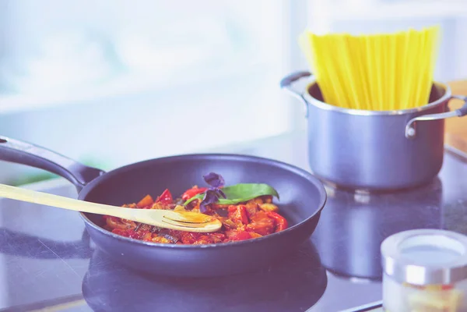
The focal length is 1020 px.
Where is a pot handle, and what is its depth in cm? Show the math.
Location: (290, 83)
Opposite edges: (291, 73), (307, 116)
Size in pixels = sqrt((307 - 291)^2 + (116 - 73)^2) = 46 px
True size: about 6.1 cm
Depth = focal length * true size / size in pixels = 1020 * 6.1 / 46 = 135.3 cm
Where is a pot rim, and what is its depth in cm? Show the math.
Location: (376, 112)
Opposite edges: (309, 103), (451, 95)
Size in pixels = sqrt((451 - 309)^2 + (103 - 95)^2) = 142 px
True size: about 17.9 cm
Depth = focal length * true size / size in pixels = 1020 * 17.9 / 142 = 128.6 cm
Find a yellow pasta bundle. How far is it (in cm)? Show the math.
Location: (373, 67)
Opposite edges: (310, 65), (433, 70)
Size in pixels = sqrt((433 - 310)^2 + (70 - 65)^2) = 123 px
True size: about 15.7 cm
Depth = focal length * true size / size in pixels = 1020 * 15.7 / 123 = 130.2 cm
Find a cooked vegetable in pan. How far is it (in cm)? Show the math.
Location: (214, 202)
Opposite edges: (105, 224), (276, 207)
Size in pixels = sqrt((276 - 105)^2 + (224 - 207)^2) = 172 px
True size: about 19.9 cm
Depth = focal length * true size / size in pixels = 1020 * 19.9 / 172 = 118.0 cm
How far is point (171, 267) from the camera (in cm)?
105.4
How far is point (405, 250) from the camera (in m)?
0.970
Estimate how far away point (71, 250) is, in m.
1.170
